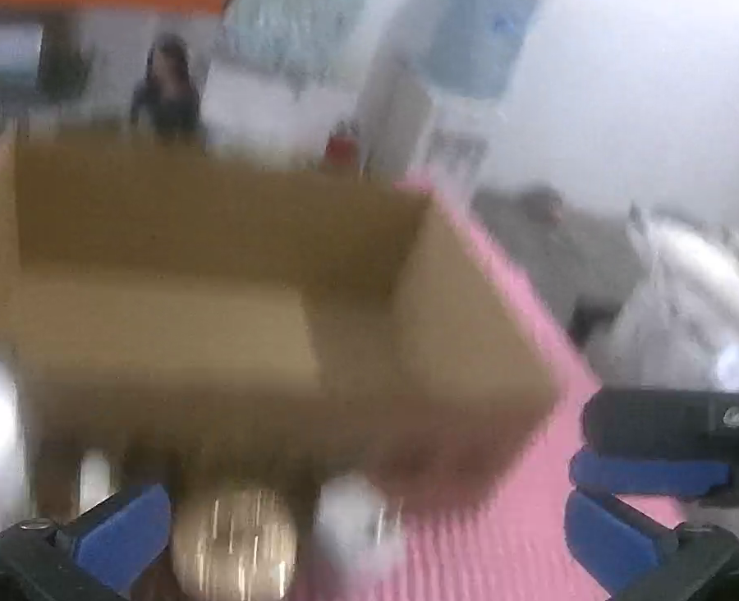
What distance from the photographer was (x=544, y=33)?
1749 mm

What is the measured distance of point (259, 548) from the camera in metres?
0.24

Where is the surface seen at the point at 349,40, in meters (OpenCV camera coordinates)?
(-0.056, -0.734, 1.630)

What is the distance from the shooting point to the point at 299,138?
1769 millimetres

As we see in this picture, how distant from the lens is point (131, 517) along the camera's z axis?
113 millimetres

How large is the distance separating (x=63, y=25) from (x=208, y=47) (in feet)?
0.82

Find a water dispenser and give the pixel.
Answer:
(473,41)

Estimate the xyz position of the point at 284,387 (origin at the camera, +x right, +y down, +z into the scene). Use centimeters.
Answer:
(-3.2, 3.3, 23.0)

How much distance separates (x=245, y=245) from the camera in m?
0.42

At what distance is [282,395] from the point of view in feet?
0.76

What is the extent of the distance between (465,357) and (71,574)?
32.1 cm

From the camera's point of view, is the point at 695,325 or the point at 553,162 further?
the point at 553,162

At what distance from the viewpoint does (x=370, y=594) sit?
0.28 meters

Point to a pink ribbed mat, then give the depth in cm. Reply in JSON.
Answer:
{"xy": [465, 566], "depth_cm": 31.4}

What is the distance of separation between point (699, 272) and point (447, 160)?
1.11m

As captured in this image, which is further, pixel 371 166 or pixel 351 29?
pixel 371 166

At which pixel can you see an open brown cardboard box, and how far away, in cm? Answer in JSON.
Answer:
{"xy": [218, 312], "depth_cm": 42.3}

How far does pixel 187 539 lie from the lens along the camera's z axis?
23.5cm

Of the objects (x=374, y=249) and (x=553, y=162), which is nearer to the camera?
(x=374, y=249)

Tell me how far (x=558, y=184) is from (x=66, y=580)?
222.6 centimetres
